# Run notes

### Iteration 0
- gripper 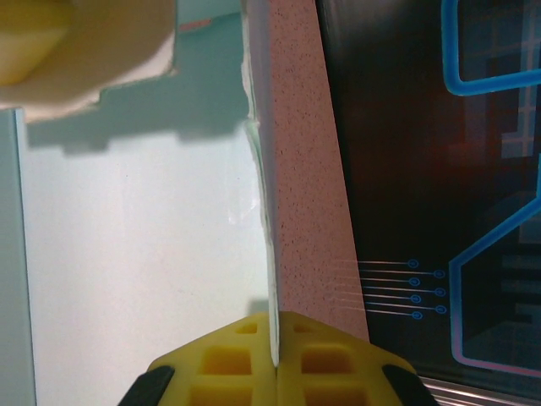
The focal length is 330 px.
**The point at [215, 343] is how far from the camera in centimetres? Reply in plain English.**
Approximately 7.3 cm.

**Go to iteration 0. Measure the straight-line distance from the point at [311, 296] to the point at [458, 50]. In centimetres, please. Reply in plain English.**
I'd say 35.2 cm.

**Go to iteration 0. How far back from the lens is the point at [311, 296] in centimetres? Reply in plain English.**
Around 37.9 cm.


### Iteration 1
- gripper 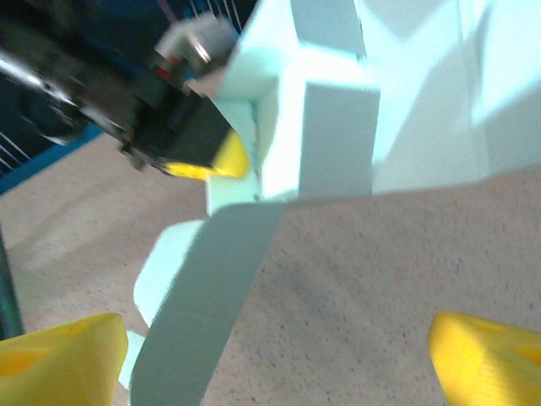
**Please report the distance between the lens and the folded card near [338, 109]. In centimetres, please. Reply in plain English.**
Roughly 13.3 cm from the viewpoint.

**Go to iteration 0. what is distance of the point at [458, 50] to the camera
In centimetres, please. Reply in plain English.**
40.5 cm, roughly.

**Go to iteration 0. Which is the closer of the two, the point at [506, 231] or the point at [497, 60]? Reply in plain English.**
The point at [497, 60] is the nearer one.

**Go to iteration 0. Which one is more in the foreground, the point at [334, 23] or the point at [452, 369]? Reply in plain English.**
The closer one is the point at [334, 23].

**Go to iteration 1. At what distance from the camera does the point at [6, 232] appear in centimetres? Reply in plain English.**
It's about 53.5 cm away.

